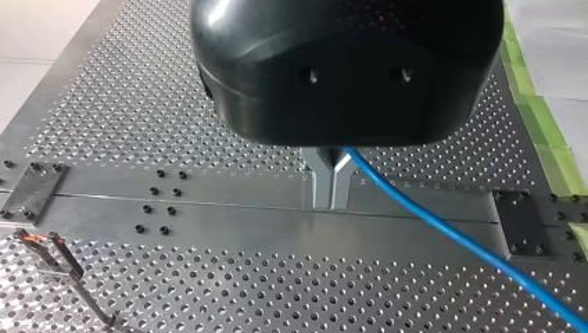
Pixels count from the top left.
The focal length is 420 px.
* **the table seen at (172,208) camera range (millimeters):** 536
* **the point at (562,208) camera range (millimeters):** 551
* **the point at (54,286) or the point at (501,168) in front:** point at (54,286)
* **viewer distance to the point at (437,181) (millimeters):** 579
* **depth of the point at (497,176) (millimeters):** 586
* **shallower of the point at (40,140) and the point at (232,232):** point at (232,232)
